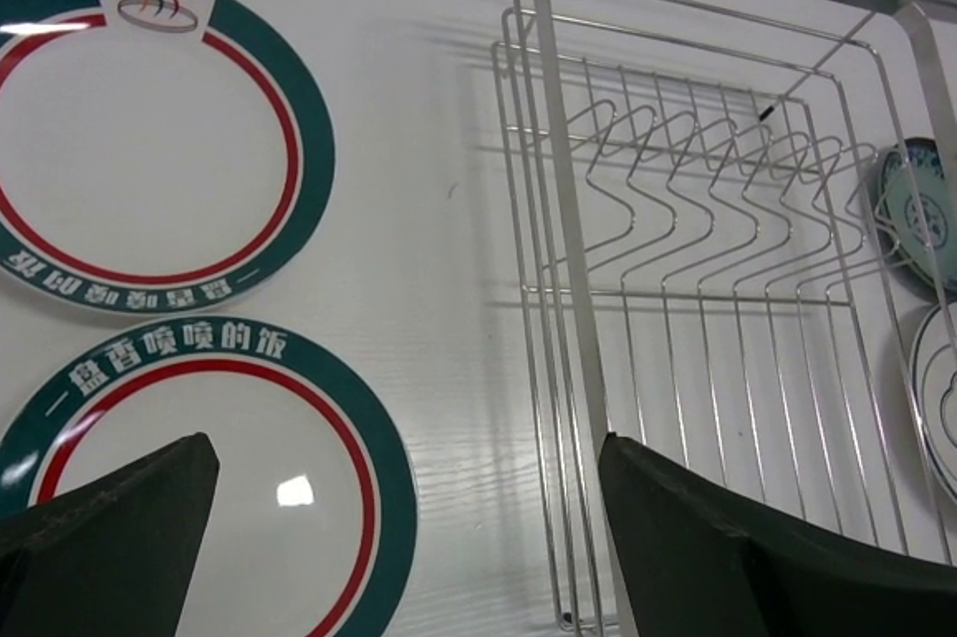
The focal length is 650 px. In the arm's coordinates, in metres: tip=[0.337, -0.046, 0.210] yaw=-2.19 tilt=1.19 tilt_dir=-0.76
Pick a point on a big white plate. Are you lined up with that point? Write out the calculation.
Big white plate: at (303, 565)
Spot straight below the gripper: (293, 518)
Offset right in the picture ≈ 0.007 m
Offset up in the picture ≈ -0.022 m
Picture right, in the arm's axes = (cos(yaw), sin(yaw)) = (cos(-2.19), sin(-2.19)) = (-0.580, -0.814)
Picture up, in the arm's axes = (-sin(yaw), cos(yaw)) = (0.814, -0.580)
Move = offset right × picture right + offset up × picture up = 0.007 × (-0.580, -0.814) + (-0.022) × (0.814, -0.580) = (-0.022, 0.007) m
Goal = tip + move = (0.337, -0.046) + (-0.022, 0.007) = (0.315, -0.039) m
Distance to move = √((-0.022)² + 0.007²) = 0.023 m
Lined up (within 0.02 m)? 0.023 ≥ 0.02, so no
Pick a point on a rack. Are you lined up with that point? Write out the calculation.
Rack: at (719, 300)
Spot straight below the gripper: (293, 518)
Offset right in the picture ≈ 0.293 m
Offset up in the picture ≈ 0.156 m
Picture right, in the arm's axes = (cos(yaw), sin(yaw)) = (cos(-2.19), sin(-2.19)) = (-0.580, -0.814)
Picture up, in the arm's axes = (-sin(yaw), cos(yaw)) = (0.814, -0.580)
Move = offset right × picture right + offset up × picture up = 0.293 × (-0.580, -0.814) + 0.156 × (0.814, -0.580) = (-0.043, -0.329) m
Goal = tip + move = (0.337, -0.046) + (-0.043, -0.329) = (0.294, -0.375) m
Distance to move = √((-0.043)² + (-0.329)²) = 0.332 m
Lined up (within 0.02 m)? 0.332 ≥ 0.02, so no
